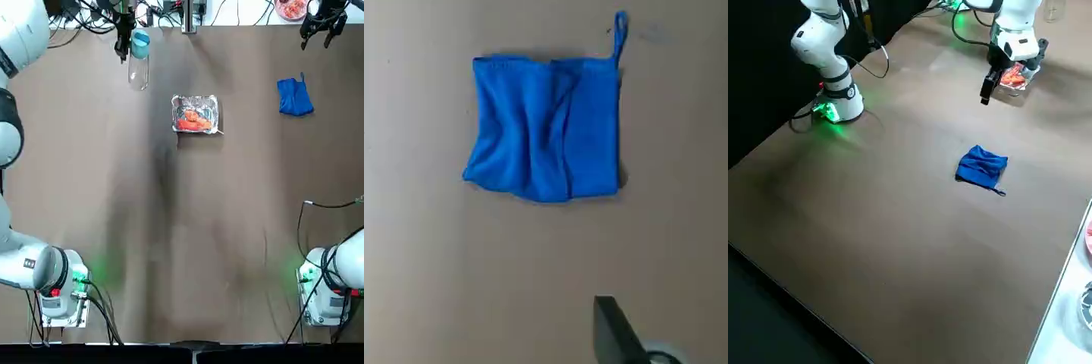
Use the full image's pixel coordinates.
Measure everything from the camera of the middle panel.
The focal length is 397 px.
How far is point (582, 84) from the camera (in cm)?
39.6
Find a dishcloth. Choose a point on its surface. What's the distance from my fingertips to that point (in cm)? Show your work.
Where the fingertips would meet: pixel (479, 300), depth ≈ 15.6 cm
Dishcloth: pixel (545, 126), depth ≈ 40.0 cm
Ahead = object depth - fingertip depth = 40.0 - 15.6 = 24.4 cm
Right of the fingertips ≈ 5.3 cm
Down from the fingertips ≈ -9.0 cm
Distance = √(ahead² + right² + down²) = √(24.4² + 5.3² + (-9.0)²) = 26.5 cm
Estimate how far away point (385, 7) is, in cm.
39.5
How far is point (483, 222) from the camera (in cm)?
44.7
